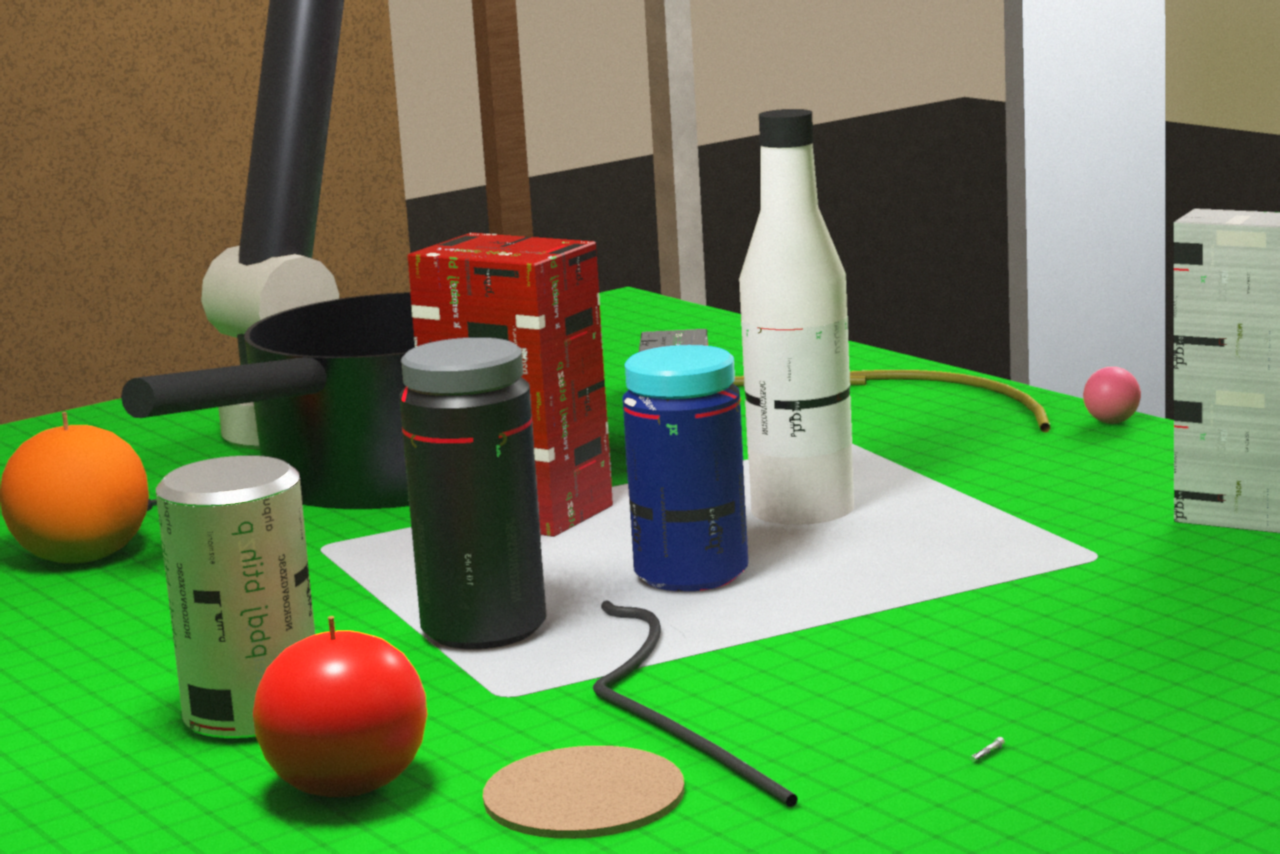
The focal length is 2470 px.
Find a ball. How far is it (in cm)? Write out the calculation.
Location: (1112, 395)
Edges: (1083, 395), (1140, 395)
Span in the image = 1140 - 1083 = 57 px
Physical span ≈ 3.5 cm
Depth = focal length · physical span / span in the image = 2470 · 3.5 / 57 = 151.7 cm
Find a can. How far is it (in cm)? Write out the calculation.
Location: (232, 583)
Edges: (224, 457), (253, 740)
Span in the image = √((253 - 224)² + (740 - 457)²) = 284 px
Physical span ≈ 13.3 cm
Depth = focal length · physical span / span in the image = 2470 · 13.3 / 284 = 115.7 cm
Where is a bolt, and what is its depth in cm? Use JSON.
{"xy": [988, 749], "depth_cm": 108.6}
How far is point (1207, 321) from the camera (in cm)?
133.5
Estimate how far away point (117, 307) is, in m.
3.017
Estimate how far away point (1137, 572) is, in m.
1.302
